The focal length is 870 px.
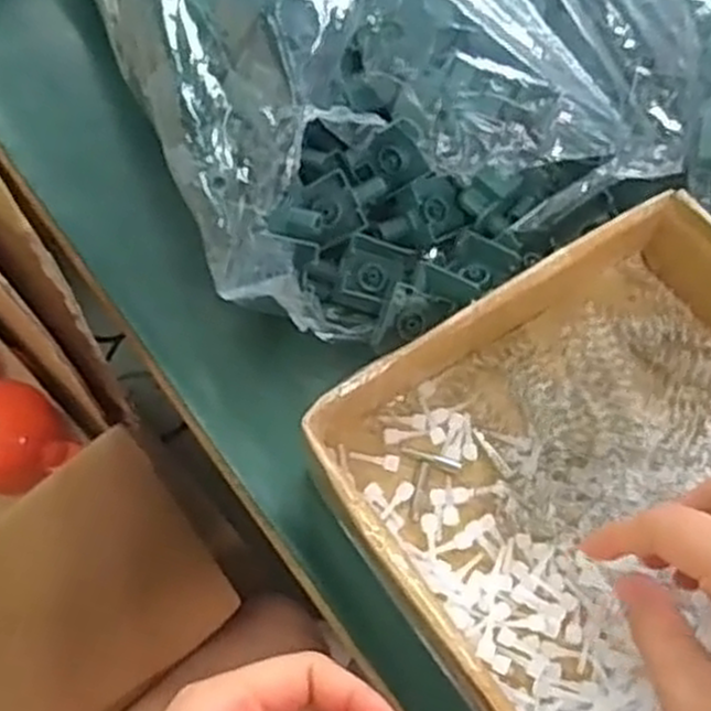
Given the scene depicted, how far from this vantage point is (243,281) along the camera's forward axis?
1.111 feet

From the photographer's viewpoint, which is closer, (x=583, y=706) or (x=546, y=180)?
(x=583, y=706)

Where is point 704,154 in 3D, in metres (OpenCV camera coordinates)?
(0.156, -0.087, 0.399)

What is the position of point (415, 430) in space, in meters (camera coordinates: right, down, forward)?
(0.025, 0.032, 0.354)

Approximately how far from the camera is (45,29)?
48.8 cm

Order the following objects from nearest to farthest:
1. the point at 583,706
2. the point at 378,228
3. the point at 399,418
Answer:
the point at 583,706 → the point at 399,418 → the point at 378,228

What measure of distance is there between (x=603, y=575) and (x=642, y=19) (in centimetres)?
25.2

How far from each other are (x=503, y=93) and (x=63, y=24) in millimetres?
251

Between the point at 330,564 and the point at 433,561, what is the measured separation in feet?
0.14

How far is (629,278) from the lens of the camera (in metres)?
0.40

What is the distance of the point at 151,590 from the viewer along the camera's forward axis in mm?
502

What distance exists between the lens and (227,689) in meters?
0.27

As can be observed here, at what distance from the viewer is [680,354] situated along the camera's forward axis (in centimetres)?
36.1

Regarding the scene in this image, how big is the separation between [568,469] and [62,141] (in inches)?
11.52

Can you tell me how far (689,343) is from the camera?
1.187 feet

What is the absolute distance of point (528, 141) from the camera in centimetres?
37.9

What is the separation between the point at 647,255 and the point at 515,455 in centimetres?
12.0

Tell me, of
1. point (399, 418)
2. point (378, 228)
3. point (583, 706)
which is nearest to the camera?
point (583, 706)

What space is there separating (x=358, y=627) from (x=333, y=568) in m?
0.03

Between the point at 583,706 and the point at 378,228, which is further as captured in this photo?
the point at 378,228

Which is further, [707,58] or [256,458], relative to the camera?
[707,58]

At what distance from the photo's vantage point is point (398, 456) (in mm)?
349

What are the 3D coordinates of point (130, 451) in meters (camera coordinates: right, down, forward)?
(-0.120, 0.053, 0.464)
